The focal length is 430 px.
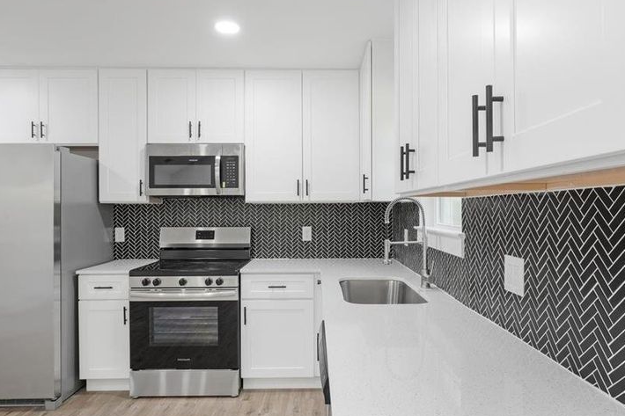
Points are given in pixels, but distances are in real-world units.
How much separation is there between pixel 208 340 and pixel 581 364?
2381 millimetres

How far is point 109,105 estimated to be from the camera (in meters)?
3.29

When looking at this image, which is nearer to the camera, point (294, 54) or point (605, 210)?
point (605, 210)

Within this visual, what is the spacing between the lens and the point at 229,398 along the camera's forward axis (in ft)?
9.42

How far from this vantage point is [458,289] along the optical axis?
192cm

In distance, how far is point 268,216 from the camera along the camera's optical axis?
359cm

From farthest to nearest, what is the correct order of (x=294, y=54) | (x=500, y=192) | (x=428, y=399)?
(x=294, y=54), (x=500, y=192), (x=428, y=399)

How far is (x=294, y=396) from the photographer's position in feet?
9.52

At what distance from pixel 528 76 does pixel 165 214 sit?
3314 mm

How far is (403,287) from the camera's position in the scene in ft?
7.92

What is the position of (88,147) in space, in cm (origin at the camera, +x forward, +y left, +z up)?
(347, 178, 48)

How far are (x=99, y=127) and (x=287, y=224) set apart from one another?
161 centimetres

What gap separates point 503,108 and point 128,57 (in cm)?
298

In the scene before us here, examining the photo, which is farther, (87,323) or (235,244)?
(235,244)

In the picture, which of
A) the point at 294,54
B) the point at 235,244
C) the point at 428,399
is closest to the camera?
the point at 428,399

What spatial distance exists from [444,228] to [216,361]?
1.75m

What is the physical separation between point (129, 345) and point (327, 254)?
5.31 feet

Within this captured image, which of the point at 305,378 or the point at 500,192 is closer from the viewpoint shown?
the point at 500,192

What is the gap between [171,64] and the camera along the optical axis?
127 inches

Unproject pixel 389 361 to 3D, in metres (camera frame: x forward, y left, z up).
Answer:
(1.16, -0.21, -0.42)

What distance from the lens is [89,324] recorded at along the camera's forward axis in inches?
117

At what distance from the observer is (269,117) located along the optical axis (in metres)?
3.31

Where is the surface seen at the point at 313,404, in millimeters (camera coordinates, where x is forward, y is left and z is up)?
(2769, -11, -1279)
